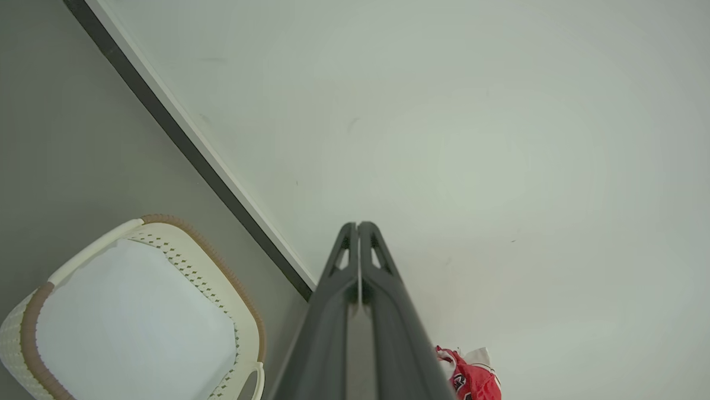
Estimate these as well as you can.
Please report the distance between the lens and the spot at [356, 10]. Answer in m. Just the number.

0.463

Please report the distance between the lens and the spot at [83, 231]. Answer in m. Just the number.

0.414

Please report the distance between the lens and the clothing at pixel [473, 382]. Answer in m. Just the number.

0.537

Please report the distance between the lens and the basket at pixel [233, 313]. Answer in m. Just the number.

0.488

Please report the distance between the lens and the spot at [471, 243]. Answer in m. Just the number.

0.696

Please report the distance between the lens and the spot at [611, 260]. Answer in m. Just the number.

0.679

